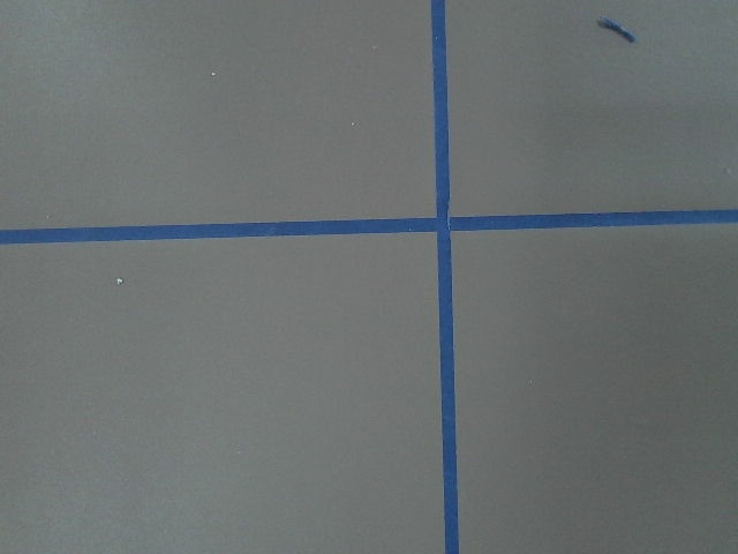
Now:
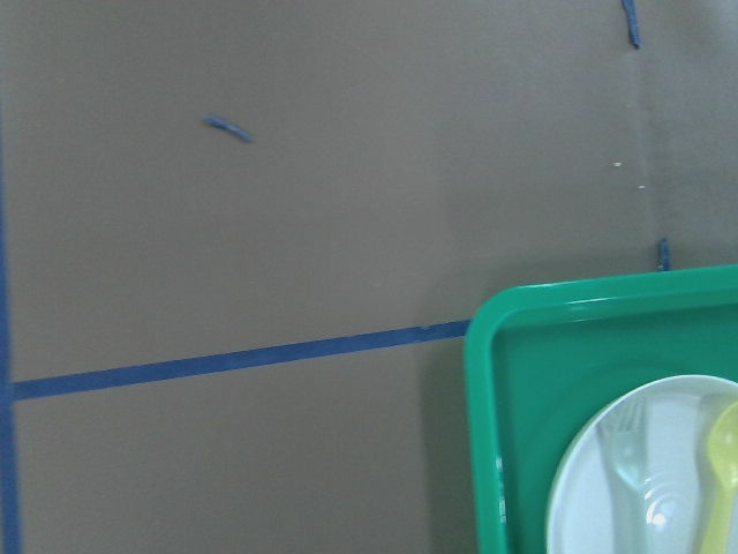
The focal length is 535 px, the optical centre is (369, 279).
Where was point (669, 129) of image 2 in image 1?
out of view
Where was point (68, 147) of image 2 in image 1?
[493, 37]
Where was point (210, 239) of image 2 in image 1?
[595, 120]
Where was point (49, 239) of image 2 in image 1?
[474, 111]
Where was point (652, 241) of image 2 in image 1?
out of view
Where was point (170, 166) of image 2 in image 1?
[569, 58]
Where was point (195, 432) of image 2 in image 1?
[570, 273]
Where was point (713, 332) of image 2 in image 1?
out of view
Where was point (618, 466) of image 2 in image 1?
out of view
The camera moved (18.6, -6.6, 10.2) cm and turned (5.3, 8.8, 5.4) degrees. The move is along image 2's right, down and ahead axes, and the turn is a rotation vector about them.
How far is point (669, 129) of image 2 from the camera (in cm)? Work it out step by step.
Match in image 1: out of view, so can't triangulate
Depth by eye ≈ 36.8 cm
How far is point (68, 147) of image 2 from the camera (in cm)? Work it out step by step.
Match in image 1: (493, 37)
Lens distortion: small
Corrected for the turn = (493, 37) rotated by (-5.3, -8.8, -5.4) degrees = (386, 92)
Disparity in x = 386 - 68 = 318 px
Pixels from centre = 386 - 369 = 17 px
Depth = (focal length · move right - pixels from centre · move ahead) / disparity = (535 · 18.6 - 17 · 10.2) / 318 = (9951 - 173.4) / 318 = 9777.6 / 318 = 30.7 cm
